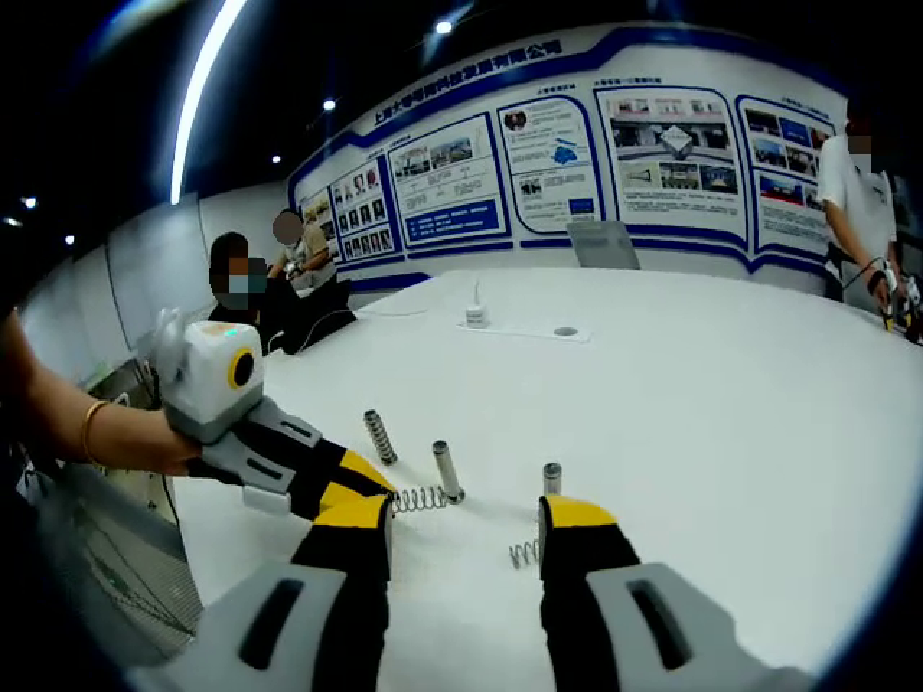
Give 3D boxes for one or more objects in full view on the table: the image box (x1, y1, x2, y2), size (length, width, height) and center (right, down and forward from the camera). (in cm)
- silver metal cylinder: [433, 440, 464, 505]; [1.3, 0.7, 5.5]; [-0.9, 9.7, 21.2] cm

